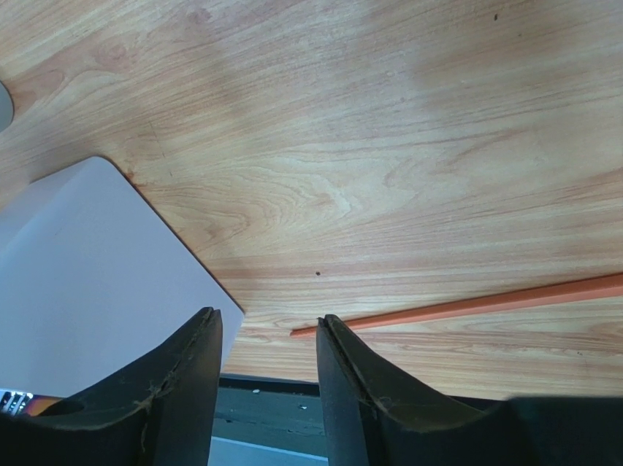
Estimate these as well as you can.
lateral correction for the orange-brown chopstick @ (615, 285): 136 mm right.
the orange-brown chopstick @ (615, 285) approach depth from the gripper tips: 28 mm.
